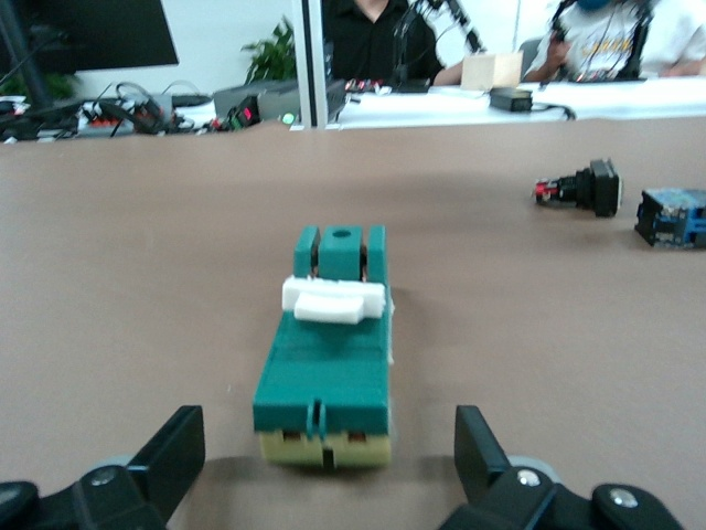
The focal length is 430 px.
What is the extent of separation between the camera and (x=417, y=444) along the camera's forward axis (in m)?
0.152

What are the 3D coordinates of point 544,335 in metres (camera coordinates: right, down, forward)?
(0.090, 0.031, 0.205)

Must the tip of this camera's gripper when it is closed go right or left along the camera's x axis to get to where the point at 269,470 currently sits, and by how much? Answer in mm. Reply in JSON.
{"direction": "left", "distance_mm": 19}

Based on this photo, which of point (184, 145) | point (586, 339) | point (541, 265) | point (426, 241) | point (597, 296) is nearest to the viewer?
point (586, 339)

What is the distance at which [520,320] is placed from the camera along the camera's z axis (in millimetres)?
216

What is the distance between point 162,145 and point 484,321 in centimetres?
59.1

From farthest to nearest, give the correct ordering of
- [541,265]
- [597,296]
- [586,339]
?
1. [541,265]
2. [597,296]
3. [586,339]

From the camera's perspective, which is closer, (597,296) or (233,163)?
(597,296)

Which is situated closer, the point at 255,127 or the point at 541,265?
the point at 541,265

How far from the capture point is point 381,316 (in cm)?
16.9

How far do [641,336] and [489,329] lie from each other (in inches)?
2.77

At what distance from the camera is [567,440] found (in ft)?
0.496

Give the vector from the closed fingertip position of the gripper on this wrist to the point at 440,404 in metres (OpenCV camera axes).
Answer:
(0.044, -0.009, 0.004)

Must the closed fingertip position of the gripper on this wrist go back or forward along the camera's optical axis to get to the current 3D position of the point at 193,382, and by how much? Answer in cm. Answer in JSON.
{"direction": "forward", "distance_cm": 2.0}

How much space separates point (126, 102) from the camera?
764 mm

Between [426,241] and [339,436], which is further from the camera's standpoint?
[426,241]

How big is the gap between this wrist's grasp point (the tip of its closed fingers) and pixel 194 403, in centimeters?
5.7

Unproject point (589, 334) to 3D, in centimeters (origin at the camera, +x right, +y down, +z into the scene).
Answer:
(11.2, 3.1, 20.4)

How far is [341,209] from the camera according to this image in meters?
0.369

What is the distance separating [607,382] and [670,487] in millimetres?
47

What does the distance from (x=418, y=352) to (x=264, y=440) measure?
0.083m

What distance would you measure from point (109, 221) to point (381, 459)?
33.0cm

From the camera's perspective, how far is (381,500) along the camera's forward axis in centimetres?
13.3

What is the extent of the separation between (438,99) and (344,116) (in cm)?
30.2

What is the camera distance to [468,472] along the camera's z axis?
133mm

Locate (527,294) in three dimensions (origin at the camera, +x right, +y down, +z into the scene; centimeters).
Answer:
(9.5, 1.4, 23.7)

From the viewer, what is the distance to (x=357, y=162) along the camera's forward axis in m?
0.504
